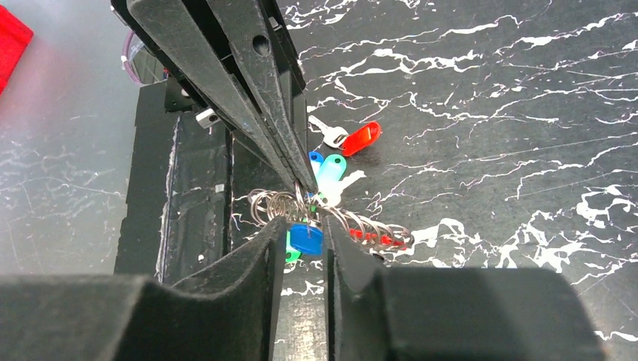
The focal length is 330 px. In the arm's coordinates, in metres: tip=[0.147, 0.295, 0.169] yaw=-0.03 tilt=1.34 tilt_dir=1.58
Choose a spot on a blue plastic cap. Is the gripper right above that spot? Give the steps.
Blue plastic cap: at (306, 239)
Going straight down, the gripper lands at: (343, 281)
Offset right in the image: about -0.009 m
Offset up in the image: about 0.006 m
Image right, in the arm's axes = (cos(yaw), sin(yaw)) = (cos(-0.03), sin(-0.03)) = (1.000, -0.030)
Image up, in the arm's axes = (-sin(yaw), cos(yaw)) = (0.030, 1.000)
Move = offset right * image right + offset up * image up = -0.009 * (1.000, -0.030) + 0.006 * (0.030, 1.000) = (-0.009, 0.006) m
Goal = tip + move = (0.147, 0.295) + (-0.009, 0.006) = (0.138, 0.301) m
Distance to move = sqrt((-0.009)^2 + 0.006^2) = 0.011 m
Lined up (within 0.02 m)? 0.011 < 0.02, so yes
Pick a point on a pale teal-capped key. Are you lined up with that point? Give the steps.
Pale teal-capped key: at (332, 169)
Going straight down, the gripper lands at: (343, 281)
Offset right in the image: about -0.006 m
Offset up in the image: about 0.107 m
Image right, in the arm's axes = (cos(yaw), sin(yaw)) = (cos(-0.03), sin(-0.03)) = (1.000, -0.030)
Image up, in the arm's axes = (-sin(yaw), cos(yaw)) = (0.030, 1.000)
Move = offset right * image right + offset up * image up = -0.006 * (1.000, -0.030) + 0.107 * (0.030, 1.000) = (-0.003, 0.107) m
Goal = tip + move = (0.147, 0.295) + (-0.003, 0.107) = (0.144, 0.402) m
Distance to move = sqrt((-0.003)^2 + 0.107^2) = 0.107 m
Lined up (within 0.02 m)? 0.107 >= 0.02, so no
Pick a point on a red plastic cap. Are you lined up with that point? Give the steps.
Red plastic cap: at (362, 137)
Going straight down, the gripper lands at: (343, 281)
Offset right in the image: about 0.027 m
Offset up in the image: about 0.129 m
Image right, in the arm's axes = (cos(yaw), sin(yaw)) = (cos(-0.03), sin(-0.03)) = (1.000, -0.030)
Image up, in the arm's axes = (-sin(yaw), cos(yaw)) = (0.030, 1.000)
Move = offset right * image right + offset up * image up = 0.027 * (1.000, -0.030) + 0.129 * (0.030, 1.000) = (0.031, 0.128) m
Goal = tip + move = (0.147, 0.295) + (0.031, 0.128) = (0.178, 0.423) m
Distance to move = sqrt(0.031^2 + 0.128^2) = 0.132 m
Lined up (within 0.02 m)? 0.132 >= 0.02, so no
